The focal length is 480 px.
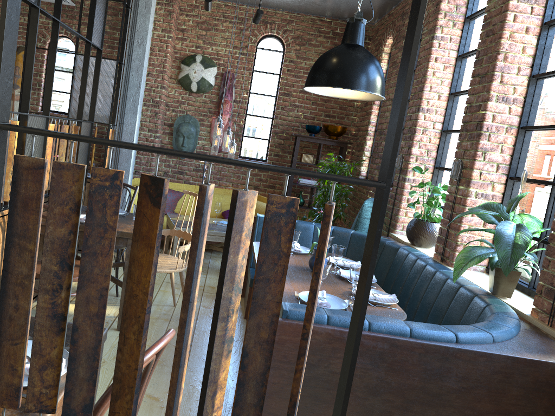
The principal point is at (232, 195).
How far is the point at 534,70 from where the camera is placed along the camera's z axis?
10.4 ft

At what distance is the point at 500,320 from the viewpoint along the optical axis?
2.24m

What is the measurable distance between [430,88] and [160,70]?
3.43 metres

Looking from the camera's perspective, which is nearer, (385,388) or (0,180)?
(0,180)

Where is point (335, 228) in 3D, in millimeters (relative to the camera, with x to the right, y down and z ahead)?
(934, 300, 4324)

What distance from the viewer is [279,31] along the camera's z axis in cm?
659

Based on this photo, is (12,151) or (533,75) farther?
(533,75)

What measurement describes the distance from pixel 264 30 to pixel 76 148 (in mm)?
3608

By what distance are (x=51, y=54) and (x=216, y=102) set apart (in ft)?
11.6

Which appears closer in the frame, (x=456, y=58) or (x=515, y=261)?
(x=515, y=261)

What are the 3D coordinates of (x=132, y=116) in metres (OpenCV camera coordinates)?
(-1.10, -0.87, 5.25)

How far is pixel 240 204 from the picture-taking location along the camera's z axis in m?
0.88

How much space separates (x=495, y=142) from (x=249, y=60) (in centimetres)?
404

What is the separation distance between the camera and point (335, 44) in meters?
6.61

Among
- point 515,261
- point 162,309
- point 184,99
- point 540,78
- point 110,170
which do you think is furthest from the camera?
point 184,99

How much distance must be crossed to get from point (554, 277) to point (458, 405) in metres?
0.87

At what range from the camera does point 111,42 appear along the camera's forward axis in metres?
6.63

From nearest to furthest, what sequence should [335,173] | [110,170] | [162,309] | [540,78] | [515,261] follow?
[110,170]
[515,261]
[540,78]
[162,309]
[335,173]

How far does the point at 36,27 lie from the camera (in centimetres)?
299

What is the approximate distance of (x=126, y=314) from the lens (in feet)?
3.05

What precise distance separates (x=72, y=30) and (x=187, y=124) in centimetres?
315

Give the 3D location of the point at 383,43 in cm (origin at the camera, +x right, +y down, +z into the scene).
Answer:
(187, -190, 593)

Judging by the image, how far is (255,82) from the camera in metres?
6.80
